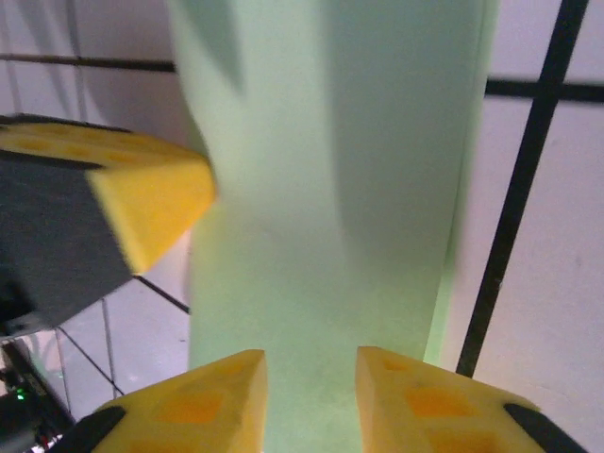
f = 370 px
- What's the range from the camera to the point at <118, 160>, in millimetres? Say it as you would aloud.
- One hundred ten millimetres
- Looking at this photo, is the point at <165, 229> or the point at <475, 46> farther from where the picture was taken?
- The point at <165, 229>
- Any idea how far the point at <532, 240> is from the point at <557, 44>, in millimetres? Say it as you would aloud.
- Thirty-six millimetres
